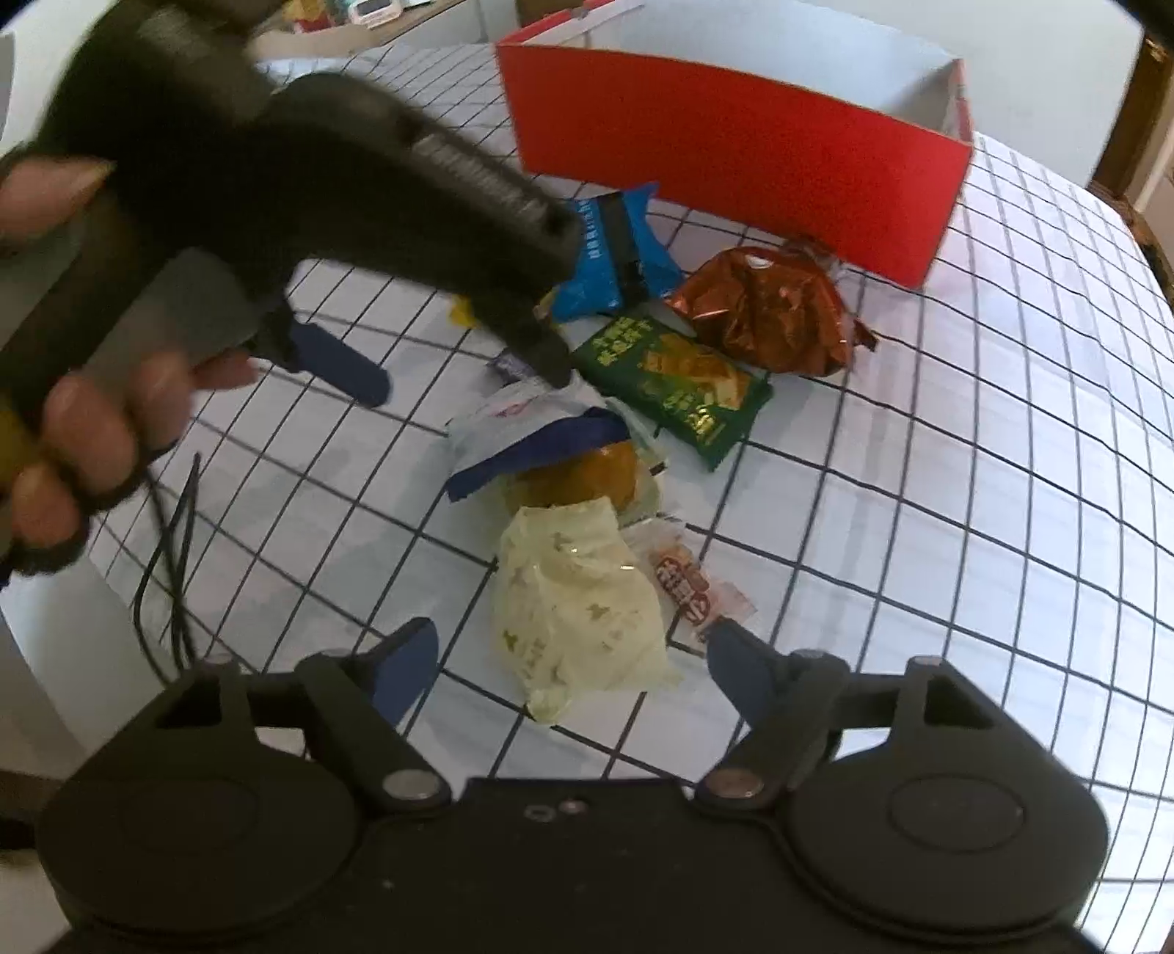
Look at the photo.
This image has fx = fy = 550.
**Depth estimate for the white-and-blue packet, please. Measure in m.**
0.187 metres

**What's the physical length of the green packet? Measure in m.**
0.083 metres

**Does this frame include the red box?**
yep

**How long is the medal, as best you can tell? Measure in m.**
no medal in this image

